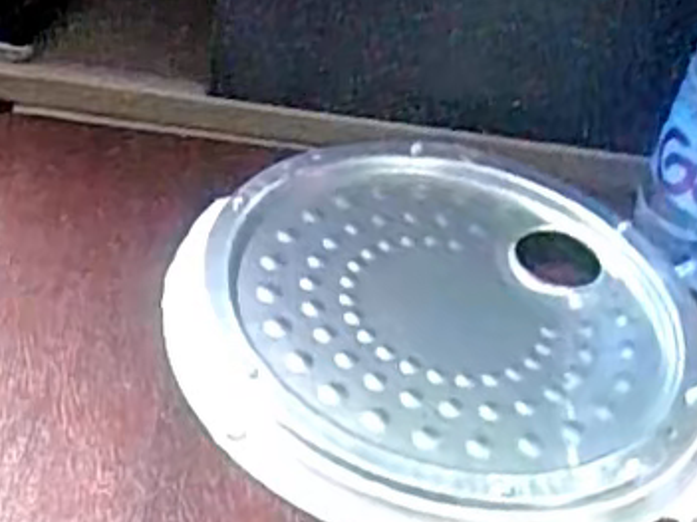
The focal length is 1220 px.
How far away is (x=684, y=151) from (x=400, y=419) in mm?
164

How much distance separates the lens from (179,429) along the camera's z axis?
0.420 metres

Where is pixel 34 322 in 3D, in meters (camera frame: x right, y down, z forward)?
(-0.115, 0.023, 0.441)

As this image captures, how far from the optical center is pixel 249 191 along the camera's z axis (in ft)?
1.610

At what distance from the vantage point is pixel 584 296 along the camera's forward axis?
0.492 m

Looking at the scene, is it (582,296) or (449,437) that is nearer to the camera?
(449,437)

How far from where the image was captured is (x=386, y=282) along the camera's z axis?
0.481m

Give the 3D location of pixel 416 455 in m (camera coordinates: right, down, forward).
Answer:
(0.022, 0.064, 0.412)

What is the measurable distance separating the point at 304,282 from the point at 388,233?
5.2cm

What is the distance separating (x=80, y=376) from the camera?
0.429 meters

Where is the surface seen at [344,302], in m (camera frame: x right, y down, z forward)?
(-0.002, 0.016, 0.466)

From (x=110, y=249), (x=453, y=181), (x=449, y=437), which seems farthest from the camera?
(x=453, y=181)

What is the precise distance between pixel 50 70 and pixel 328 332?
19.4 centimetres

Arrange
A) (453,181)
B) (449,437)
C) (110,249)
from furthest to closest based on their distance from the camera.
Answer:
(453,181), (110,249), (449,437)

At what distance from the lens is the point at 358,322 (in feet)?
1.504

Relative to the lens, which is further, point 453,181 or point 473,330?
point 453,181

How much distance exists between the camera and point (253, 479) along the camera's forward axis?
0.407m

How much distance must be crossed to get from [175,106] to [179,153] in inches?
0.92

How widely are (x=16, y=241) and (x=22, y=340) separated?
5.7cm

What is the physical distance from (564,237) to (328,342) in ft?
0.407

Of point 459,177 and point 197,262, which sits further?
point 459,177

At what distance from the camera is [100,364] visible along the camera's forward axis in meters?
0.436

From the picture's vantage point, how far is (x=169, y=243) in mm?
488
